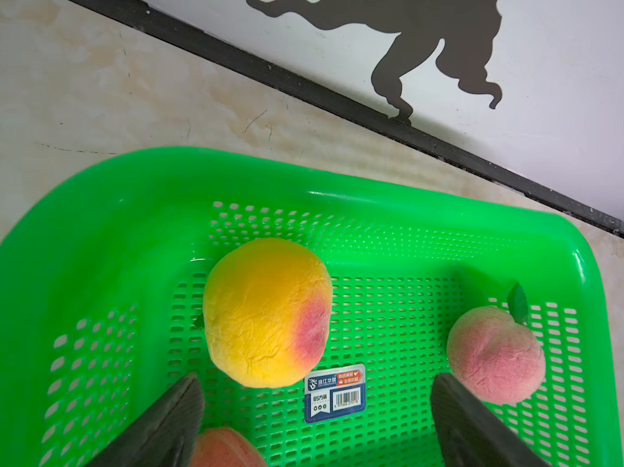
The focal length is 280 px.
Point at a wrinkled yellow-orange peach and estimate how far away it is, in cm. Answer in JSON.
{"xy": [267, 292], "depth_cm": 12.9}
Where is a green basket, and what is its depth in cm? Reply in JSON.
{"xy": [82, 333], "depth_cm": 10.8}
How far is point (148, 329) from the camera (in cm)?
16.7
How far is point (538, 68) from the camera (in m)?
0.229
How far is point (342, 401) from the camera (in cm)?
21.9
